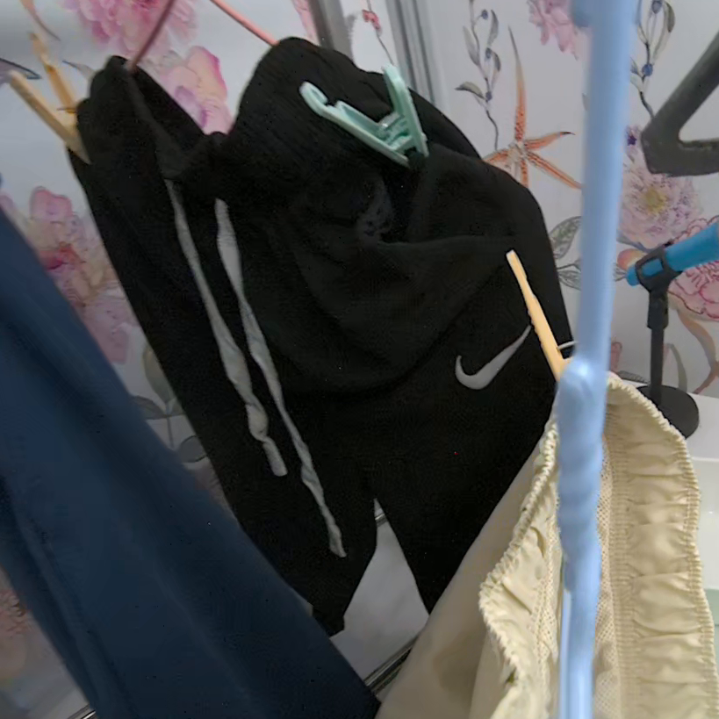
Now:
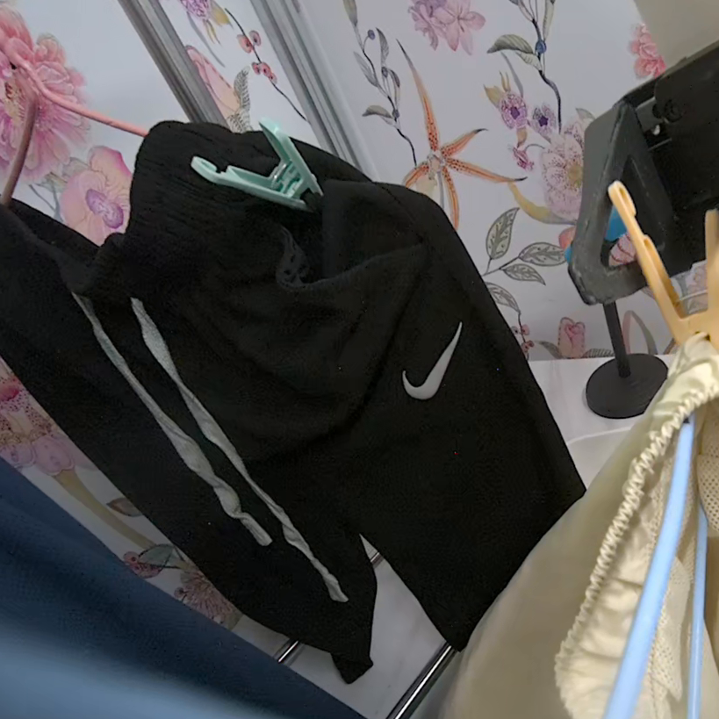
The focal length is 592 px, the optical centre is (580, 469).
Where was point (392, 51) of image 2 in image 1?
[501, 36]
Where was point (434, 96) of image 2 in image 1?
[531, 89]
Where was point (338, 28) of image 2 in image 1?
[453, 0]
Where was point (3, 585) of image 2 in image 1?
[64, 444]
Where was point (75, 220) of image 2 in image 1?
hidden
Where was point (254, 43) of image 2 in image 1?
out of view
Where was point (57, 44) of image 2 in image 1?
out of view
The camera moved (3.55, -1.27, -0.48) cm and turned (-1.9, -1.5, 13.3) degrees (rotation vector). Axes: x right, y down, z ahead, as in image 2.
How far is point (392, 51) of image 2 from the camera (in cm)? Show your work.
Match in image 1: (501, 36)
Lens distortion: small, but non-square pixels can throw off triangulation
Depth ≈ 72.1 cm
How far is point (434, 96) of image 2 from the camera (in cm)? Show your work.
Match in image 1: (531, 89)
Lens distortion: small, but non-square pixels can throw off triangulation
Depth ≈ 74.2 cm
